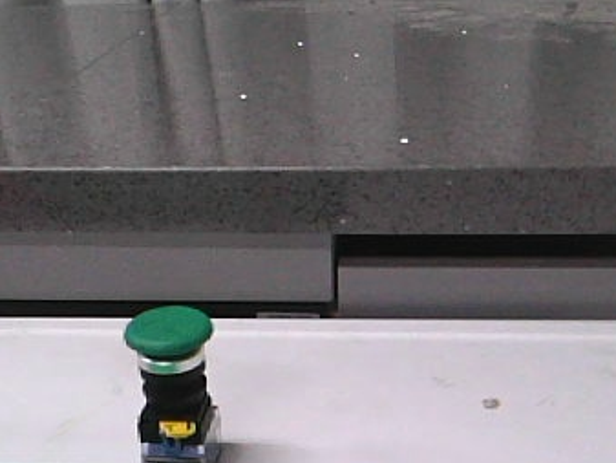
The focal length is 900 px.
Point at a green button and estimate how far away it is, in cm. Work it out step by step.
Pixel: (167, 332)
Edges: (125, 332), (211, 332)
Apparent span = 211 - 125 = 86 px
Actual span ≈ 3.7 cm
Depth = focal length · actual span / apparent span = 900 · 3.7 / 86 = 38.7 cm
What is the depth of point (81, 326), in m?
0.556
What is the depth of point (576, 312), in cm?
54.4
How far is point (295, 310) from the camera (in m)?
0.566
